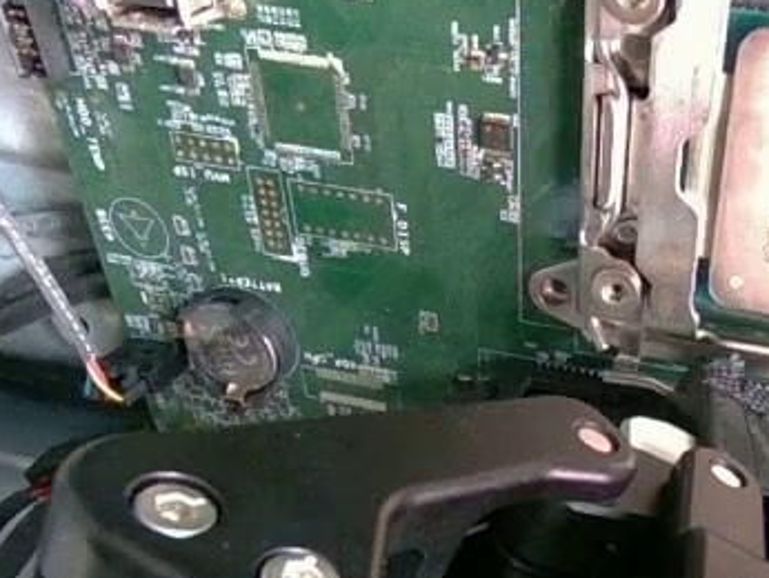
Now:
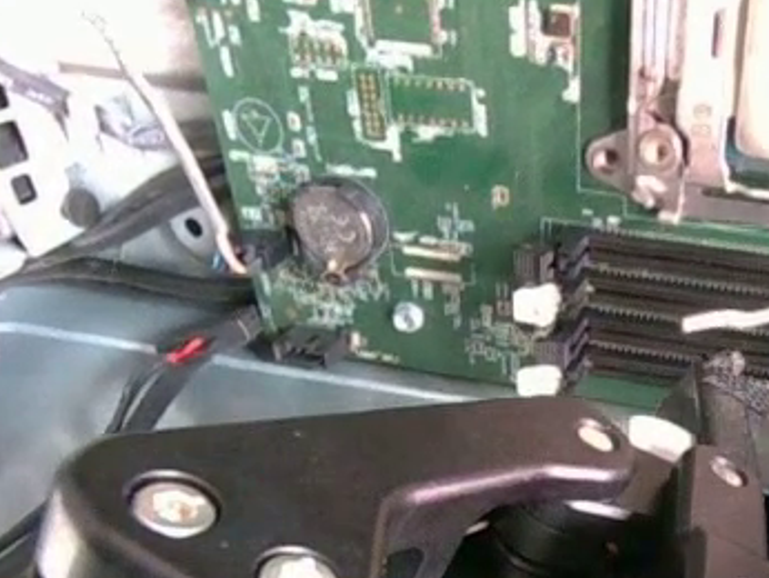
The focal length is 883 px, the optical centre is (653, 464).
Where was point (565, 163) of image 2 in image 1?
[504, 291]
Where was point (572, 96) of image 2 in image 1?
[511, 217]
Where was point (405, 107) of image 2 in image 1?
[312, 218]
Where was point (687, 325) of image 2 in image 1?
hidden
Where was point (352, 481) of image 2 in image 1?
on the gripper
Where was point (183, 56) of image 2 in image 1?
[54, 135]
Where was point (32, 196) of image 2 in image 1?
out of view
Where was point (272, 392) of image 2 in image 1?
hidden
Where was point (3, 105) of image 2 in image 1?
out of view
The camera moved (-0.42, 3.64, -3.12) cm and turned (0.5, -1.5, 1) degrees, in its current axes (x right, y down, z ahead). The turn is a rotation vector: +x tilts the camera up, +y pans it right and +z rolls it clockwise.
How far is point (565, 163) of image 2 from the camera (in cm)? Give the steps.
Match in image 1: (504, 291)
Lens distortion: small
Corrected for the turn = (504, 291) rotated by (-0.5, 1.5, -1) degrees = (525, 302)
Disparity in y = 302 - 163 = 139 px
Pixels from centre = 302 - 464 = -162 px
Depth = (focal length * move down - pixels from centre * move ahead) / disparity = (883 * 3.64 - (-162) * (-3.12)) / 139 = (3214.12 - 505.44) / 139 = 2708.68 / 139 = 19.5 cm
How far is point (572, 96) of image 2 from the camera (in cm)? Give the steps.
Match in image 1: (511, 217)
Lens distortion: small
Corrected for the turn = (511, 217) rotated by (-0.5, 1.5, -1) degrees = (531, 229)
Disparity in y = 229 - 96 = 133 px
Pixels from centre = 229 - 464 = -235 px
Depth = (focal length * move down - pixels from centre * move ahead) / disparity = (883 * 3.64 - (-235) * (-3.12)) / 133 = (3214.12 - 733.2) / 133 = 2480.92 / 133 = 18.7 cm
